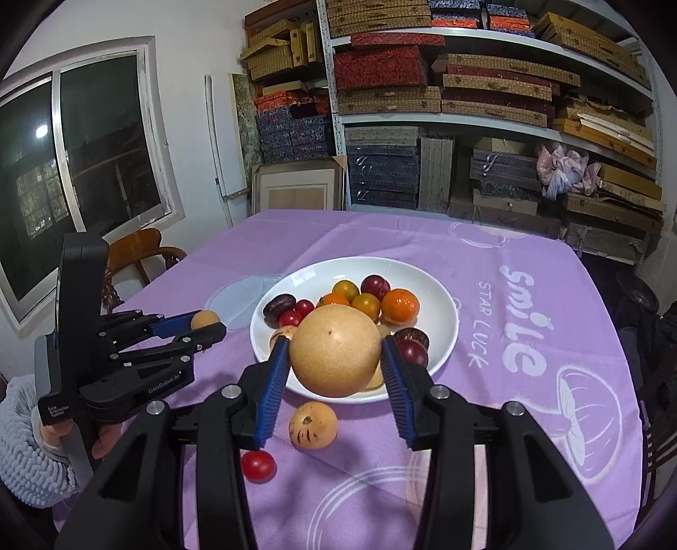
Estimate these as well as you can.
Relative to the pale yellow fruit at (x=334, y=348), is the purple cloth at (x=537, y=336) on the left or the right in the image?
Right.
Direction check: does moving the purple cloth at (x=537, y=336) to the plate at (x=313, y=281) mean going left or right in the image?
Left.
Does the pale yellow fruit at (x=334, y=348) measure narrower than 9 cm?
Yes.
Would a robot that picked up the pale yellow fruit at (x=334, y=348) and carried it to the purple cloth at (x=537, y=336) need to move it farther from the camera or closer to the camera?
Farther.
